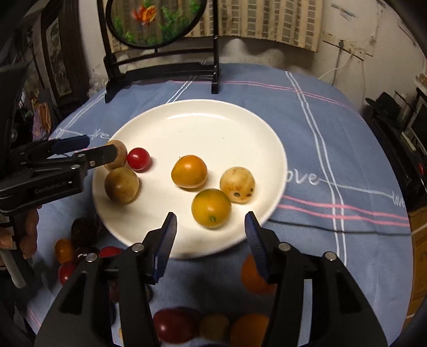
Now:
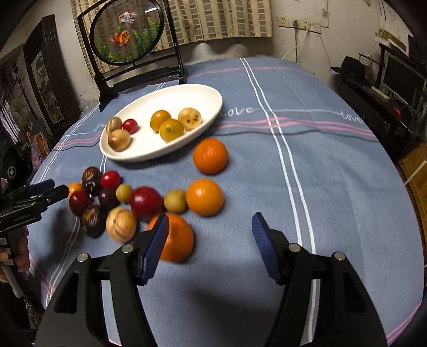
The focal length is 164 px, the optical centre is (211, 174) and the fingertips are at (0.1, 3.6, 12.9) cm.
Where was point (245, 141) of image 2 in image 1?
[305, 243]
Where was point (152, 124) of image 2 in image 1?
[176, 177]
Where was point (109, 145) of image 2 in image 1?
[107, 192]
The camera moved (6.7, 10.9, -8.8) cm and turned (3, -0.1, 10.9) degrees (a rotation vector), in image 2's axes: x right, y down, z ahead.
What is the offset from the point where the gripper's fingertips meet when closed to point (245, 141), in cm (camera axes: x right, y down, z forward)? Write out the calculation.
In image 1: (305, 243)
Lens distortion: too large to triangulate
Depth by eye ≈ 23.3 cm
Right of the camera ≈ 5.0 cm
Down from the camera ≈ -4.8 cm
Offset = (right, down, depth) - fingertips = (5.0, -4.8, 23.3) - (0.1, 3.6, 12.9) = (4.9, -8.4, 10.4) cm
Is that point where the fingertips would close? no
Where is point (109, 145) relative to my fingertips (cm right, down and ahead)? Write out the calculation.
In image 1: (107, 192)
Lens distortion: too large to triangulate
Depth by eye ≈ 25.6 cm
Right of the camera ≈ -18.6 cm
Down from the camera ≈ -5.3 cm
Offset = (right, down, depth) - fingertips = (-18.6, -5.3, 25.6) - (0.1, 3.6, 12.9) = (-18.7, -8.9, 12.7) cm
Is that point where the fingertips would close? no
